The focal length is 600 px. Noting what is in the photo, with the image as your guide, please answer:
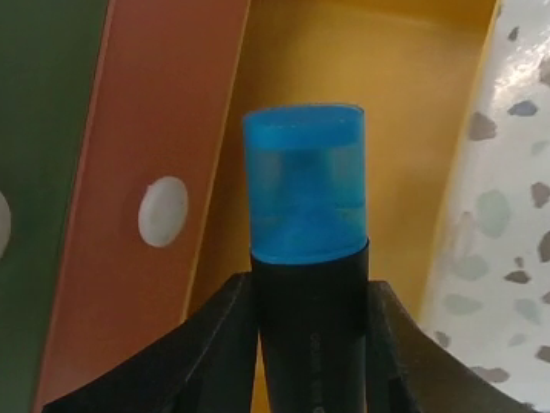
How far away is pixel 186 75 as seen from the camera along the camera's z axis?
0.605 ft

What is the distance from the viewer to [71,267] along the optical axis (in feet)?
0.521

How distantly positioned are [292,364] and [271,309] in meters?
0.014

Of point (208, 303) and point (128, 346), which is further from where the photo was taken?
point (128, 346)

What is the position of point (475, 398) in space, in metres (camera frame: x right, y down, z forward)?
(0.025, 0.024, 0.074)

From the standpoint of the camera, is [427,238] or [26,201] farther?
[427,238]

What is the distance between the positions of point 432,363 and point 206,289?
0.223 metres

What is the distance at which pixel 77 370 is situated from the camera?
174mm

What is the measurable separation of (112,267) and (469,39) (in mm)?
176

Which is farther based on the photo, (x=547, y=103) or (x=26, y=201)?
(x=547, y=103)

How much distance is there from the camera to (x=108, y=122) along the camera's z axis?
156mm

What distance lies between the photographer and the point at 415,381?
81mm

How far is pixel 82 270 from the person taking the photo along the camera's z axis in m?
0.163

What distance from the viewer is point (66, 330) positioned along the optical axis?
164 mm

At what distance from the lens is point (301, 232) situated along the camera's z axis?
125 mm

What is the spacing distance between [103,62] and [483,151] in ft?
0.562

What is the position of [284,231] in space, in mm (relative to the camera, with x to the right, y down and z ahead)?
(2, 5, 126)
